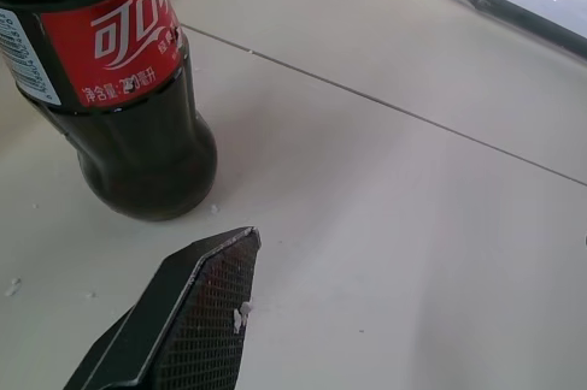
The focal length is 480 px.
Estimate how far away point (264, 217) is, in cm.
21.6
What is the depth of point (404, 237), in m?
0.223
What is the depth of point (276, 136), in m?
0.242
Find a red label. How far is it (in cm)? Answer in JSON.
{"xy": [119, 43], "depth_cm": 14.2}
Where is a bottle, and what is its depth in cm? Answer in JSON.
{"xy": [74, 6], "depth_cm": 12.8}
